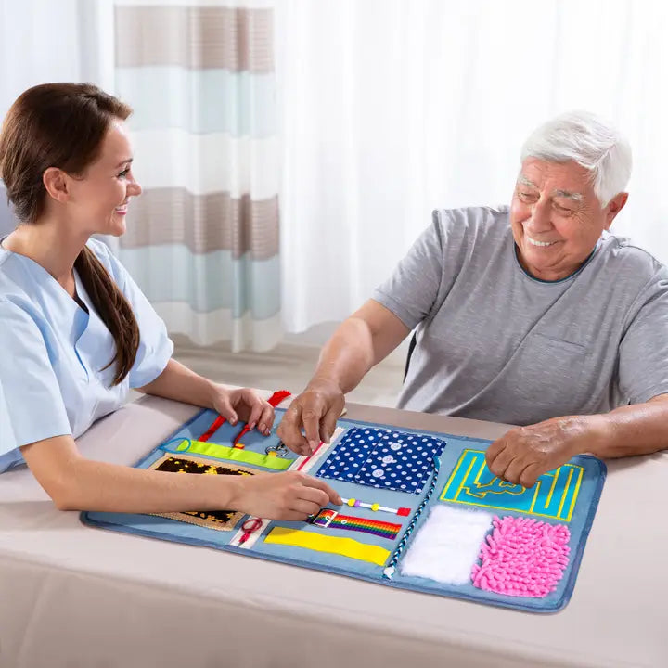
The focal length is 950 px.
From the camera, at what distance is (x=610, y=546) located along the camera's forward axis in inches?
50.4

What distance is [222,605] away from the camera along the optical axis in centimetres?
115

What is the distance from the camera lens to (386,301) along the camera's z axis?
1965 mm

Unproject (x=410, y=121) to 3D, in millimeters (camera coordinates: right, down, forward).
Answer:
(260, -722, 3229)

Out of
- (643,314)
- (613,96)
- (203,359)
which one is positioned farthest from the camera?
(203,359)

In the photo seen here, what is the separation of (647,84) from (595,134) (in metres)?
1.34

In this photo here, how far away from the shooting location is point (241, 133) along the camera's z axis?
3393 millimetres

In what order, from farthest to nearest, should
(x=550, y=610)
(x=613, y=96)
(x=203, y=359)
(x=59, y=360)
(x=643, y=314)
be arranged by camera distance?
(x=203, y=359)
(x=613, y=96)
(x=643, y=314)
(x=59, y=360)
(x=550, y=610)

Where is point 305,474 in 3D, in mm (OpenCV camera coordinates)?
(-43, 212, 1434)

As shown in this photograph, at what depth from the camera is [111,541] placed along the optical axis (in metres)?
1.27

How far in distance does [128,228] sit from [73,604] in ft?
8.29

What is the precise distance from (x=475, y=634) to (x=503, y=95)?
2.35 meters

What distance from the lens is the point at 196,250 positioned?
350 centimetres

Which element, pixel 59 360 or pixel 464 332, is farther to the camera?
pixel 464 332

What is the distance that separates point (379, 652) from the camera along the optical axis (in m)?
1.09

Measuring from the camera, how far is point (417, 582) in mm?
1188

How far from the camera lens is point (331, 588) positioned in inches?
46.0

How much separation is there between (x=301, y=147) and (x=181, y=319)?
2.67 ft

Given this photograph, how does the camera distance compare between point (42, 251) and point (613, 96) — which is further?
point (613, 96)

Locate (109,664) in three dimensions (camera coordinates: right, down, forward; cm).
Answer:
(-28, 41, 119)

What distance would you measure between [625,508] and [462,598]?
1.17 ft

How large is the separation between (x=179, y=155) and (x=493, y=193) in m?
1.16
